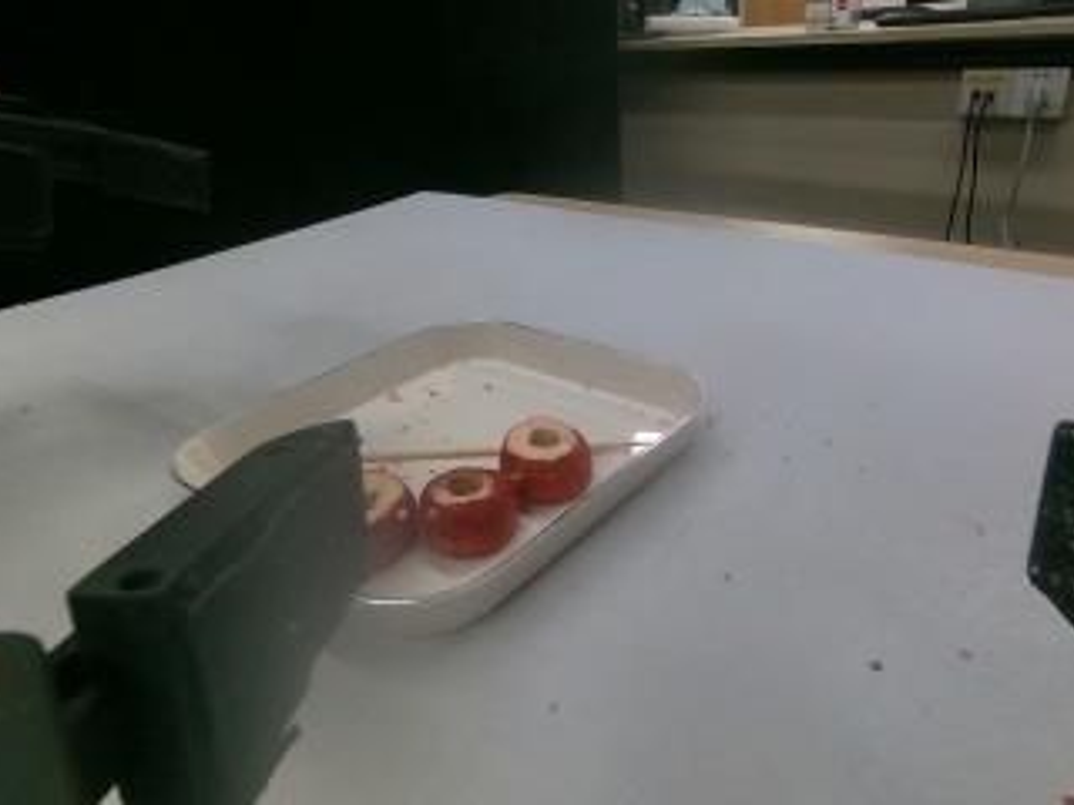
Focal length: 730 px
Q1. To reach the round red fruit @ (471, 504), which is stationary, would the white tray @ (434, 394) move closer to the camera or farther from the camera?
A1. Closer

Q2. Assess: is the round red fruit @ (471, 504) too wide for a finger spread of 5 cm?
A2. No

